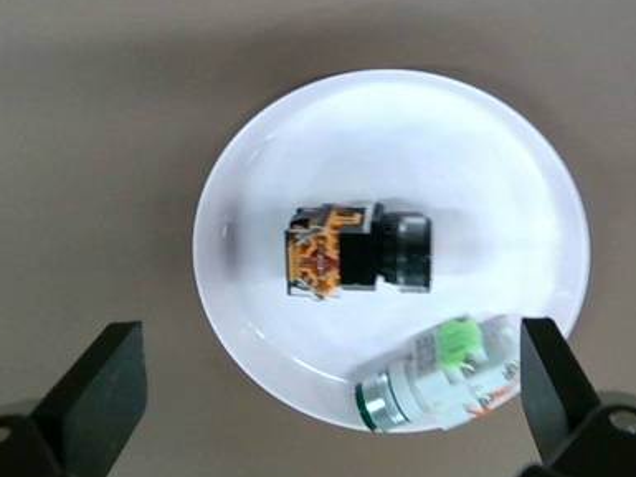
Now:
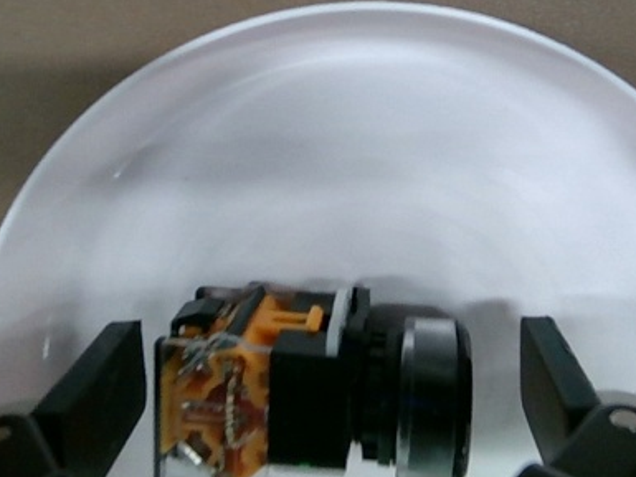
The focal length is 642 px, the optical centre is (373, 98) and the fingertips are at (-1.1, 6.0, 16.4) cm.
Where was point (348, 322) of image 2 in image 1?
[373, 219]
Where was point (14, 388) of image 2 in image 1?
[212, 249]
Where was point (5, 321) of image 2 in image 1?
[208, 217]
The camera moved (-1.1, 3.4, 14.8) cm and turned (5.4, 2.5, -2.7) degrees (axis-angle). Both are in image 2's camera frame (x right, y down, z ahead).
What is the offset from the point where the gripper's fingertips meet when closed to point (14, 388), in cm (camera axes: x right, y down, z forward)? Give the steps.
In image 1: (212, 249)
Lens distortion: small
With the camera's turn undone = (212, 249) rotated by (-5.4, -2.5, 2.7) degrees = (168, 308)
Disparity in x = 168 − 14 = 154 px
Pixels from centre = 168 − 373 = -205 px
Depth = (focal length × move right − pixels from centre × move ahead) / disparity = (642 × (-1.1) − (-205) × 14.8) / 154 = (-706.2 − (-3034)) / 154 = 2327.8 / 154 = 15.1 cm
Right of the camera ≈ -8.6 cm
Down from the camera ≈ 6.9 cm
From the fingertips = (right, down, depth) − fingertips = (-8.6, 6.9, 15.1) − (-1.1, 6.0, 16.4) = (-7.5, 0.9, -1.3) cm
Would the fingertips close on that exact spot? no
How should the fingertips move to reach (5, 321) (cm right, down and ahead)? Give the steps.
In image 1: (208, 217)
Lens distortion: small
With the camera's turn undone = (208, 217) rotated by (-5.4, -2.5, 2.7) degrees = (167, 274)
Disparity in x = 167 − 5 = 162 px
Pixels from centre = 167 − 373 = -206 px
Depth = (focal length × move right − pixels from centre × move ahead) / disparity = (642 × (-1.1) − (-206) × 14.8) / 162 = (-706.2 − (-3048.8)) / 162 = 2342.6 / 162 = 14.5 cm
Right of the camera ≈ -8.5 cm
Down from the camera ≈ 5.1 cm
From the fingertips = (right, down, depth) − fingertips = (-8.5, 5.1, 14.5) − (-1.1, 6.0, 16.4) = (-7.4, -0.9, -1.9) cm
Would the fingertips close on that exact spot? no
